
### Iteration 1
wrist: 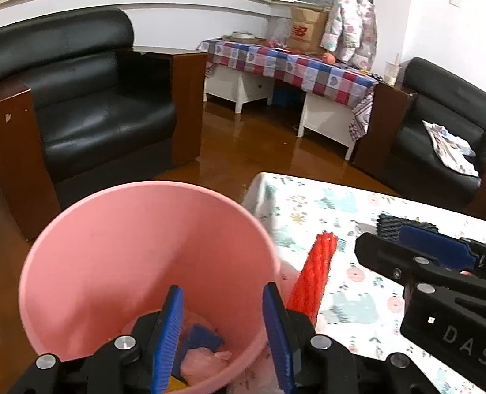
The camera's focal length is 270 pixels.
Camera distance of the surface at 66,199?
It's 0.85 m away.

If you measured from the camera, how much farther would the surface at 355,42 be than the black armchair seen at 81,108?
0.51 m more distance.

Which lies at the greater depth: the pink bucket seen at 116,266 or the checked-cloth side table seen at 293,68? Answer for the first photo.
The more distant is the checked-cloth side table.

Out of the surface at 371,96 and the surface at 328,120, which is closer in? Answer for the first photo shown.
the surface at 371,96


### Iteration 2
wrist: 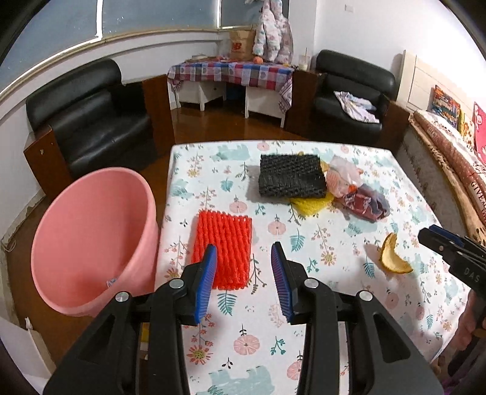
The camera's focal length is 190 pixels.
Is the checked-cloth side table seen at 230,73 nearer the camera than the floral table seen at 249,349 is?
no

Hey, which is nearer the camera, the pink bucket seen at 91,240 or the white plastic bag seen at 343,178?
That's the white plastic bag.

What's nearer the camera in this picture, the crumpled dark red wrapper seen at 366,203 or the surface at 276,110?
The crumpled dark red wrapper seen at 366,203, I think.

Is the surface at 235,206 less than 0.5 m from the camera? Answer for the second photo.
yes

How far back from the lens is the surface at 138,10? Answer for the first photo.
It's roughly 1.31 m from the lens.

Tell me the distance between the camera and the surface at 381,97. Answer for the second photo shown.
About 1.05 m from the camera.

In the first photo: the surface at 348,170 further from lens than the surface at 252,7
no

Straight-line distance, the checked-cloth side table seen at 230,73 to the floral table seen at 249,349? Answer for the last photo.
roughly 1.74 m

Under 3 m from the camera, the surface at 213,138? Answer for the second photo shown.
yes

